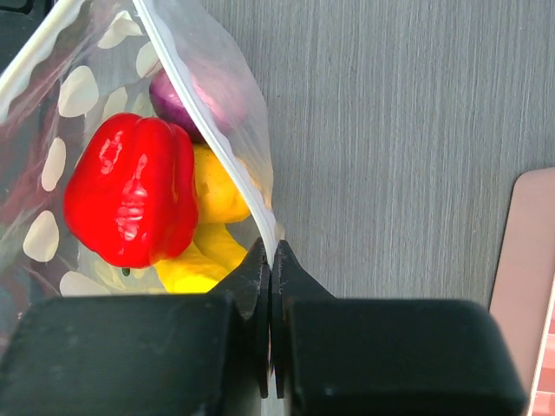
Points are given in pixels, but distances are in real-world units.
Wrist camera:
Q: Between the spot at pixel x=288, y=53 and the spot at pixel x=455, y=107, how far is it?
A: around 202 mm
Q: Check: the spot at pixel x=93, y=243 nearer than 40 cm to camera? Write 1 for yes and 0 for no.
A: 1
